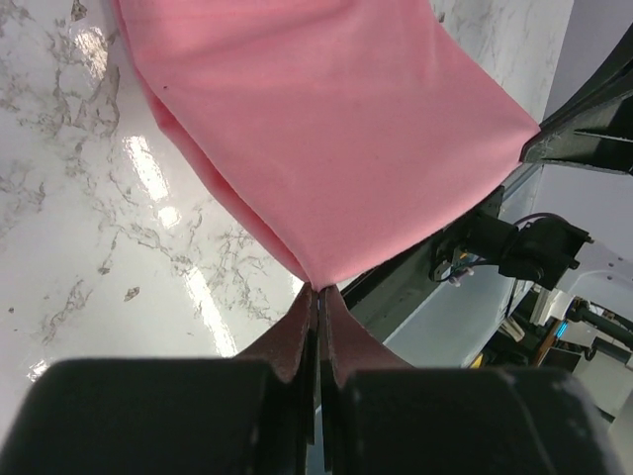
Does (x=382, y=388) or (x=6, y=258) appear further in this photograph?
(x=6, y=258)

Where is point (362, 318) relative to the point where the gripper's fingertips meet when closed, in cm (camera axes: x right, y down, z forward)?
(5.0, 7.6, 31.7)

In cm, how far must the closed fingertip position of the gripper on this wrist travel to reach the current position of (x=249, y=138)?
8.0

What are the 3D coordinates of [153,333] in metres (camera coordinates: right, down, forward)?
(-0.113, 0.064, 0.260)

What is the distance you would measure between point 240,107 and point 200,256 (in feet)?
0.374

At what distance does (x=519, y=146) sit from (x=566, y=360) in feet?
12.030

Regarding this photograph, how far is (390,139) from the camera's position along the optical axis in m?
0.211

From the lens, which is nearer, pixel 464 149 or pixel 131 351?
pixel 464 149

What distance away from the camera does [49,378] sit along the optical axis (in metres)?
0.033

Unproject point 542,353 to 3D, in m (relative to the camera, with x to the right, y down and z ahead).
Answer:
(1.809, 0.941, 3.155)

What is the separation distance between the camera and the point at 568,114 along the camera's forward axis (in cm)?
25.5

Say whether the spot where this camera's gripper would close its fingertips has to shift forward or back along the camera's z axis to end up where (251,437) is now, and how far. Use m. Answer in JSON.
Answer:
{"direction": "back", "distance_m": 0.116}

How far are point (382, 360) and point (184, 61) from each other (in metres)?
0.174

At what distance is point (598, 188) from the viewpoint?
724mm

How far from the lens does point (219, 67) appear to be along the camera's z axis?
0.193 meters

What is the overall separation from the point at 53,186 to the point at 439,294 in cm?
55.9

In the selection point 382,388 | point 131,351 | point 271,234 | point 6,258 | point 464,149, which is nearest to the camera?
point 382,388

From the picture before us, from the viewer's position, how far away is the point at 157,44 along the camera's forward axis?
18.1 cm

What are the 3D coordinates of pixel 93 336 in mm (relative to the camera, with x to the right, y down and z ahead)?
(-136, 58, 229)

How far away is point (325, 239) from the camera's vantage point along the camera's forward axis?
159mm

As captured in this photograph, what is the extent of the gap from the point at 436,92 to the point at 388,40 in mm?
47

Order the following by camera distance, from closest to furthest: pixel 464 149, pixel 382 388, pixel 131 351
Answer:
pixel 382 388 → pixel 464 149 → pixel 131 351

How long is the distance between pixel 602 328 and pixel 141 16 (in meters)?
1.623

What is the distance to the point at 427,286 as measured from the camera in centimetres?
57.1

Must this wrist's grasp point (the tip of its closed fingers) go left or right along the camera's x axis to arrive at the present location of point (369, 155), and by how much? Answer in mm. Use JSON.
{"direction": "right", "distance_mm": 26}

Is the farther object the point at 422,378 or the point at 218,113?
the point at 218,113

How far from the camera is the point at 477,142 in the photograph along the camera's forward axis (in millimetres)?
230
